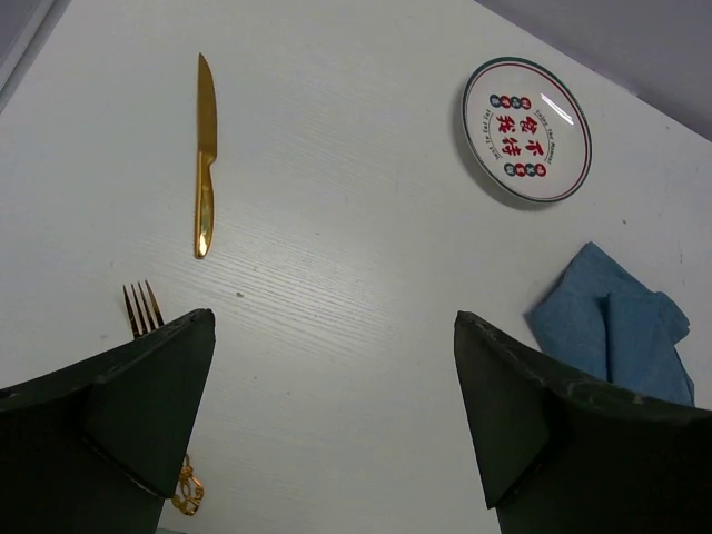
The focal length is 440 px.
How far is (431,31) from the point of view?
55.7cm

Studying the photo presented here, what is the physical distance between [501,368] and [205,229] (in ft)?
1.197

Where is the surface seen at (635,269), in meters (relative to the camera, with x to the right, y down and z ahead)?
(0.392, -0.002, 0.587)

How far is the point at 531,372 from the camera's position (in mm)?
90

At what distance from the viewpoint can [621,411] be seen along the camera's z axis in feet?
0.214

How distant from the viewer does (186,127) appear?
16.99 inches

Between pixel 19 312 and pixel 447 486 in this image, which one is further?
pixel 447 486

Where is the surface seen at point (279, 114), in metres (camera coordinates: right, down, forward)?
(-0.073, -0.168, 0.466)

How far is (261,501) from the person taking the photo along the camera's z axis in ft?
1.272

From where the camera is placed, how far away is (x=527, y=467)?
87mm

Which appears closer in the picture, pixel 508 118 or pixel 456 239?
pixel 456 239

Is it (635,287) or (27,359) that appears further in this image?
(635,287)

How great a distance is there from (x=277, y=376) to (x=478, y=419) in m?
0.315

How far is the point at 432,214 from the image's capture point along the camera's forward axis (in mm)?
500

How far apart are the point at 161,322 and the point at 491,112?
46.3cm

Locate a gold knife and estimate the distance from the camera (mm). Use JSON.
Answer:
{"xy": [205, 167], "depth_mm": 429}

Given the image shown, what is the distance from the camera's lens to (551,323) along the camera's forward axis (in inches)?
19.72

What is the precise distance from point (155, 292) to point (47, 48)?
9.93 inches
